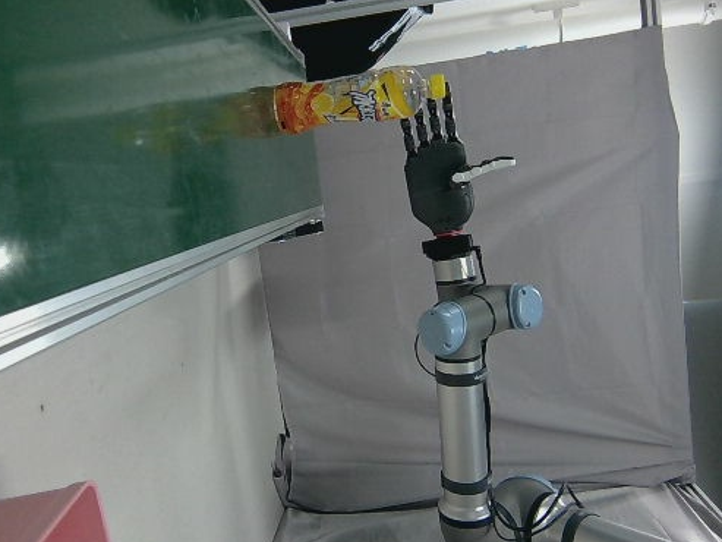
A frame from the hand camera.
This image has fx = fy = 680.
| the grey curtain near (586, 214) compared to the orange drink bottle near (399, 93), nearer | The orange drink bottle. |
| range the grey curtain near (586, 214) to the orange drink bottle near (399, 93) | 76.4 cm. |
